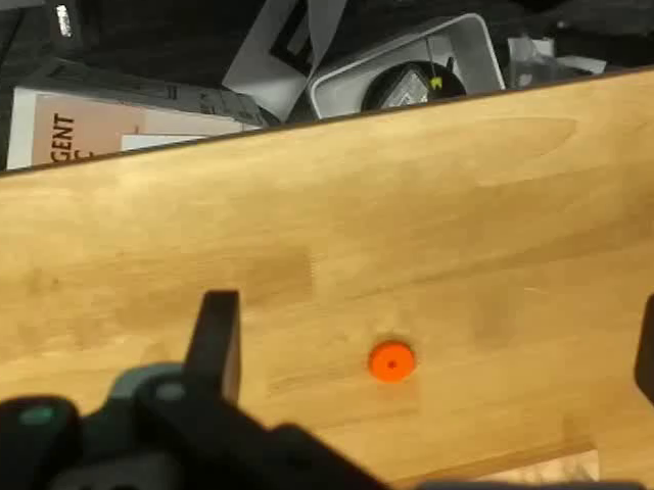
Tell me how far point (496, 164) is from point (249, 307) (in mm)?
229

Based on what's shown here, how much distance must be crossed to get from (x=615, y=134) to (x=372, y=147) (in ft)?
0.66

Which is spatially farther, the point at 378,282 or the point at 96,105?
the point at 96,105

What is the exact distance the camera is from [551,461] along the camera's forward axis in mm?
701

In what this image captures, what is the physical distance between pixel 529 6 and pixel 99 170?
3.637 ft

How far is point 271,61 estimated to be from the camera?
1352 millimetres

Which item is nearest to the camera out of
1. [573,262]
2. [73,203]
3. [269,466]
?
[269,466]

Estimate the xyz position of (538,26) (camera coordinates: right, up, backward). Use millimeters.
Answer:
(409, 427, -1469)

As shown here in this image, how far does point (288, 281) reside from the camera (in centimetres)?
60.5

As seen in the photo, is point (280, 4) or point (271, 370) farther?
point (280, 4)

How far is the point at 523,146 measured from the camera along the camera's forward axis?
60.4 centimetres

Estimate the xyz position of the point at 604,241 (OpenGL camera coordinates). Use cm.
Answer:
(23.4, 0.3, -64.4)

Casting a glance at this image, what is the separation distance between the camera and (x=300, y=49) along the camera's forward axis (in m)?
1.35

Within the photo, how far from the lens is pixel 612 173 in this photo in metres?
0.63

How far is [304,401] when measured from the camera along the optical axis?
64.2cm

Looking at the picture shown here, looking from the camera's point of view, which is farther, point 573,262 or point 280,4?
point 280,4

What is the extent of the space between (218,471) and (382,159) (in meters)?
0.51

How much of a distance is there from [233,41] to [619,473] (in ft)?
3.21

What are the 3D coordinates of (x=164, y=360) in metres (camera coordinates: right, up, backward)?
(-0.133, -0.095, -0.609)

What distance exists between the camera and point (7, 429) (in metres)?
0.10

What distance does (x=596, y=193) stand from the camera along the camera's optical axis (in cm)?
62.9

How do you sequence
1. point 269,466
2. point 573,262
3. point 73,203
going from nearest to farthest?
point 269,466
point 73,203
point 573,262

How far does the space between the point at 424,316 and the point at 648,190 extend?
0.21m
